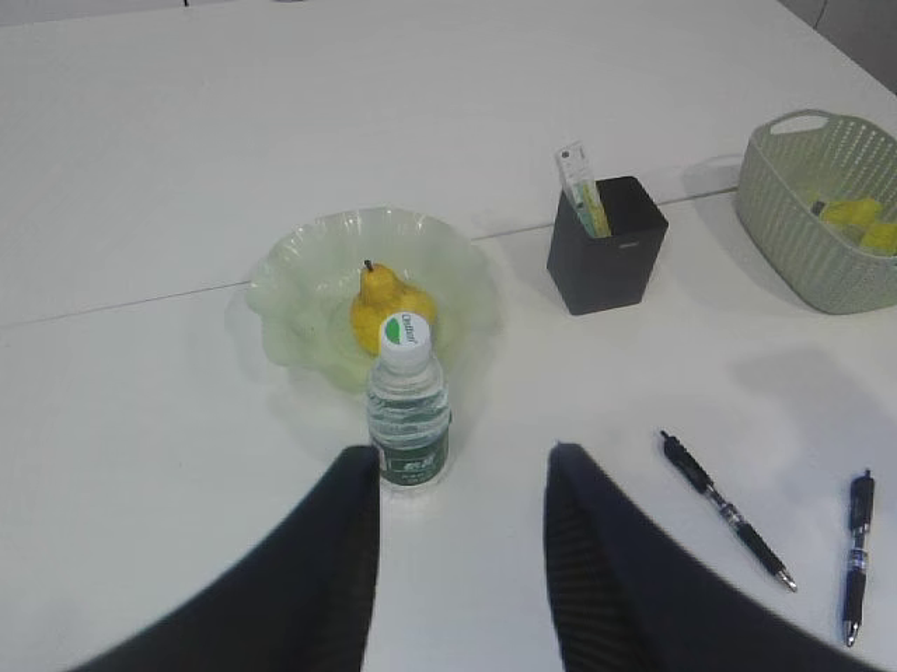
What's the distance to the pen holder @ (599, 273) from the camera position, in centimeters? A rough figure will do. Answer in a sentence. From the lens, the pen holder @ (599, 273) is about 62 cm away.
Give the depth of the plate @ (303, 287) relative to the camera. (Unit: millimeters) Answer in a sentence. The range from the camera to the plate @ (303, 287) is 652 mm.
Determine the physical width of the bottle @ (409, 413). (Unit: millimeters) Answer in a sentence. A grasp on the bottle @ (409, 413) requires a jaw opening of about 53 mm.
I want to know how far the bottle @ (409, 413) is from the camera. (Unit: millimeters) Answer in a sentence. The bottle @ (409, 413) is at a depth of 448 mm.
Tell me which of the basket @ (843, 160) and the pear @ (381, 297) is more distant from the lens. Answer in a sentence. When the basket @ (843, 160) and the pear @ (381, 297) are compared by camera distance, the farther is the basket.
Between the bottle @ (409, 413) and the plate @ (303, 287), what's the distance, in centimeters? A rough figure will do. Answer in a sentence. The 3D distance between the bottle @ (409, 413) and the plate @ (303, 287) comes to 25 cm.
